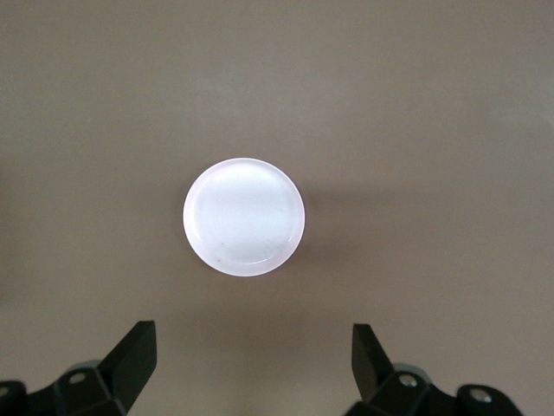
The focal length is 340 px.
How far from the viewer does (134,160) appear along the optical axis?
0.506 metres

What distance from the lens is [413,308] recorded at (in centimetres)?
55.5

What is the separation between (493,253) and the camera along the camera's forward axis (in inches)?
21.44

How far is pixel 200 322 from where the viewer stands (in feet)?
1.817

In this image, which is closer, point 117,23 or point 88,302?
point 117,23

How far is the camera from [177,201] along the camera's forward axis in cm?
52.0

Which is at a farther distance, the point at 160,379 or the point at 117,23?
the point at 160,379

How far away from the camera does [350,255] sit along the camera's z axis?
21.32 inches

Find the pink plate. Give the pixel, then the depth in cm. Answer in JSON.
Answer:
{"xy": [244, 217], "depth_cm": 52.6}

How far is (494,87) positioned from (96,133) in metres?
0.602

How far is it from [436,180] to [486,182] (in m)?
0.082

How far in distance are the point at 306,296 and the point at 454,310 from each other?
25.0 cm

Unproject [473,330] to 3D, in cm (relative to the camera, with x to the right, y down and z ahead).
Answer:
(33.0, 20.5, 56.2)

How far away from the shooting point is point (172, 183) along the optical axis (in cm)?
51.5

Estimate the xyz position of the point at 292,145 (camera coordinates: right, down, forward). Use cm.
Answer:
(2.0, -9.7, 50.9)

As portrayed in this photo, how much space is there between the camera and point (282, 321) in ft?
1.821

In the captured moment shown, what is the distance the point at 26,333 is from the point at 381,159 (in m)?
0.643
